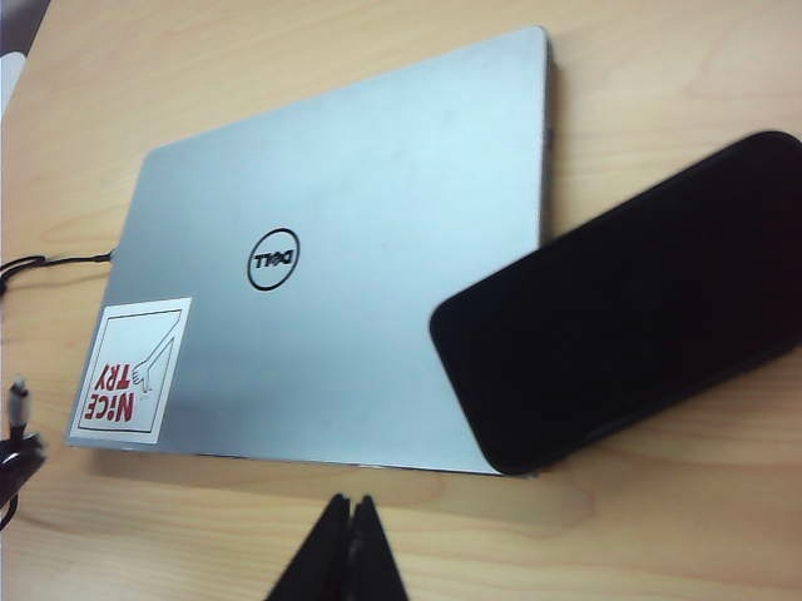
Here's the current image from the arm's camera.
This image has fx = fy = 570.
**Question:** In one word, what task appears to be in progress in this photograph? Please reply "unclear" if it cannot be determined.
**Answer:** Unclear

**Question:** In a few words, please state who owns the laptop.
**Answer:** Cannot be determined from the photo

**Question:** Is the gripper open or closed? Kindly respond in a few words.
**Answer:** Closed, or very nearly so

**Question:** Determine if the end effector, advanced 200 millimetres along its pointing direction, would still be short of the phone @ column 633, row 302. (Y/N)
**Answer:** N

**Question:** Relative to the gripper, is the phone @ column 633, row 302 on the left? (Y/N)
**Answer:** N

